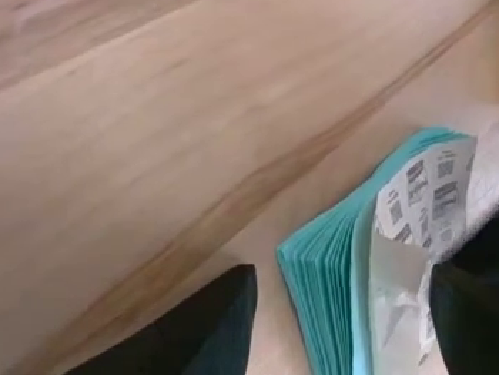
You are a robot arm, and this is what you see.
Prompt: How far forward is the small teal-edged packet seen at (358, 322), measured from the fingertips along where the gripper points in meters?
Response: 0.008 meters

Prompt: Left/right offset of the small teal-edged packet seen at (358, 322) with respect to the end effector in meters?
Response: 0.006 meters to the right

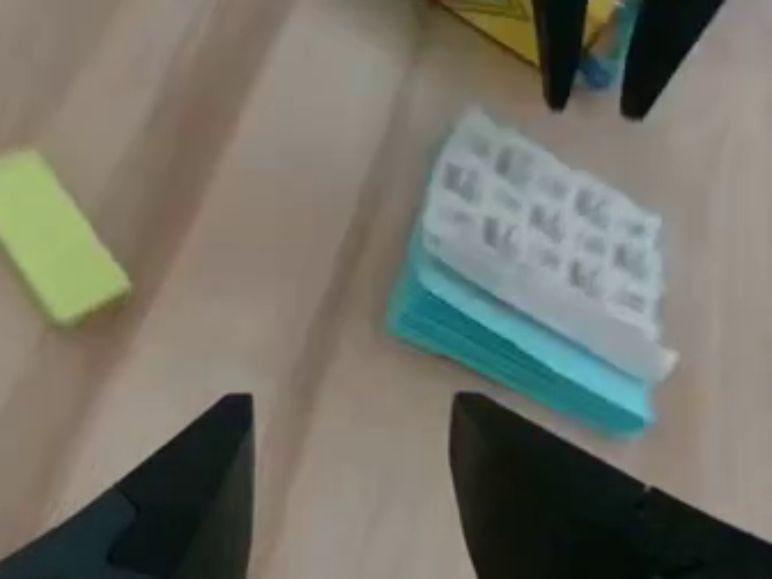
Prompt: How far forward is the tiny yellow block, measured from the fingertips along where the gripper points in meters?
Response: 0.074 meters

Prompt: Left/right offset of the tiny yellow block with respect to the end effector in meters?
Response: 0.067 meters to the left

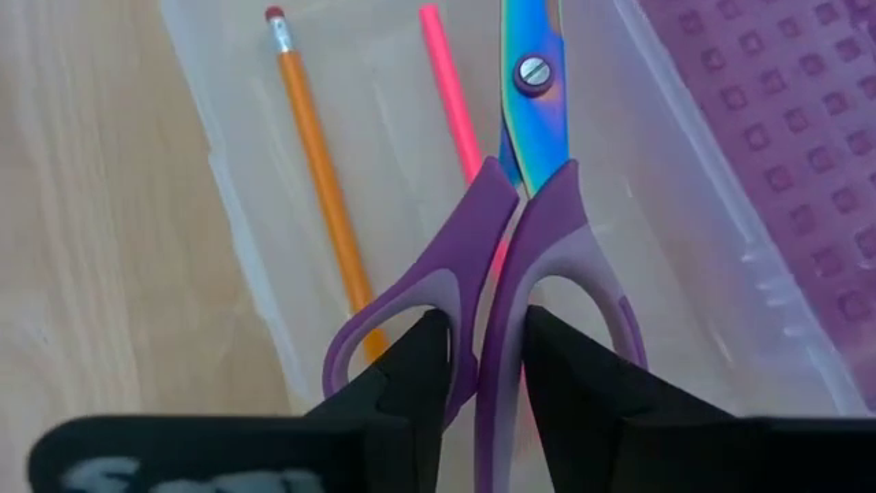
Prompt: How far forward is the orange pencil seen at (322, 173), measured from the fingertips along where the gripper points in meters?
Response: 0.062 meters

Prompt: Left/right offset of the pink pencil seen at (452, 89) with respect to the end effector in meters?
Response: 0.006 meters to the left

